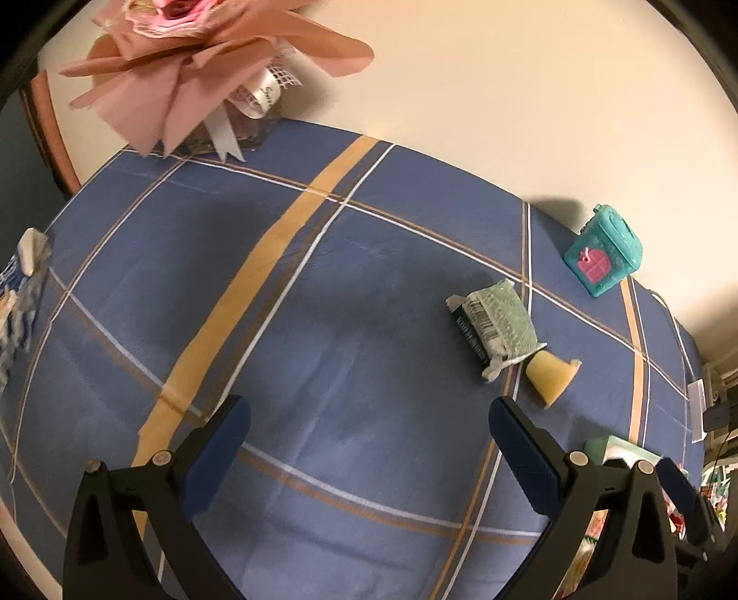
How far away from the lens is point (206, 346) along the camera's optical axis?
7.15 inches

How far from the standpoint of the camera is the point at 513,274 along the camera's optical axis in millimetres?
252

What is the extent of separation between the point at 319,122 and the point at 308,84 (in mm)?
64

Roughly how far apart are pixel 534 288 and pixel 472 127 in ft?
0.69

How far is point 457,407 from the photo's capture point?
0.624 ft

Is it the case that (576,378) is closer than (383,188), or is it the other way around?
(576,378)

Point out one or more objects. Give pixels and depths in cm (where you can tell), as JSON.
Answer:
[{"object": "green snack packet", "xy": [496, 326], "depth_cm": 19.5}, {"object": "small yellow jelly cup", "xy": [551, 372], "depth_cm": 18.5}, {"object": "blue-and-white packet", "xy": [21, 296]}]

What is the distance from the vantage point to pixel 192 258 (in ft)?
0.69

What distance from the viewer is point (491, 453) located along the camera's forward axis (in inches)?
7.01

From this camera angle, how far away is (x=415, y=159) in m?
0.32

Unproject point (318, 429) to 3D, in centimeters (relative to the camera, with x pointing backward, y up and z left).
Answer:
(-17.1, -7.2, 3.2)

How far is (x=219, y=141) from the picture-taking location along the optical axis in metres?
0.23

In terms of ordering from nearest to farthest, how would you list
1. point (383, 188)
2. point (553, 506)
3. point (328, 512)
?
point (553, 506) → point (328, 512) → point (383, 188)

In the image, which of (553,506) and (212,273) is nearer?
(553,506)

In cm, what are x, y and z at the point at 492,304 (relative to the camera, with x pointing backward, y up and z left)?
(-20.3, 0.9, -9.6)

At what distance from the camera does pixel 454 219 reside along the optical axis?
273 millimetres

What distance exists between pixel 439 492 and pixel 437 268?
17.9 centimetres

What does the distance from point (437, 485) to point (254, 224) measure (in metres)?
0.26
